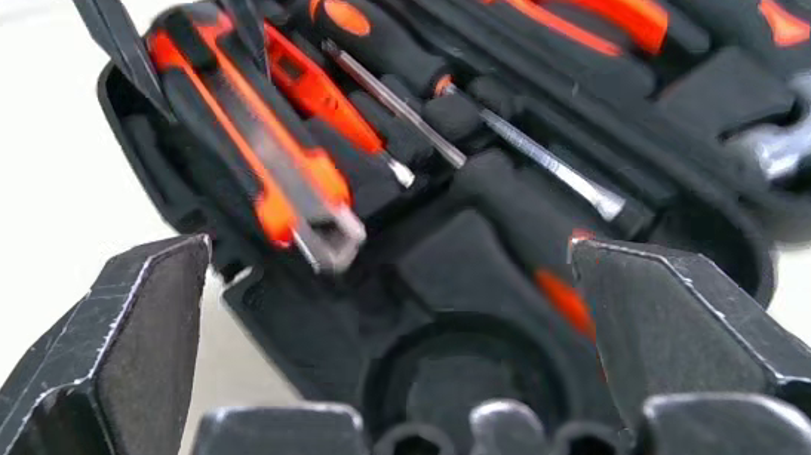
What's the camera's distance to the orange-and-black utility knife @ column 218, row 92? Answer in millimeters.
The camera is 220 mm from the orange-and-black utility knife @ column 218, row 92.

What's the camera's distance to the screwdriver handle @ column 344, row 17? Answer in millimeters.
The camera is 260 mm from the screwdriver handle @ column 344, row 17.

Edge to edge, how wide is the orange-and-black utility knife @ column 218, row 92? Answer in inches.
I'd say 1.3 in.

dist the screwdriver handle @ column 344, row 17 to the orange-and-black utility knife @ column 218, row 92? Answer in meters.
Approximately 0.075 m.

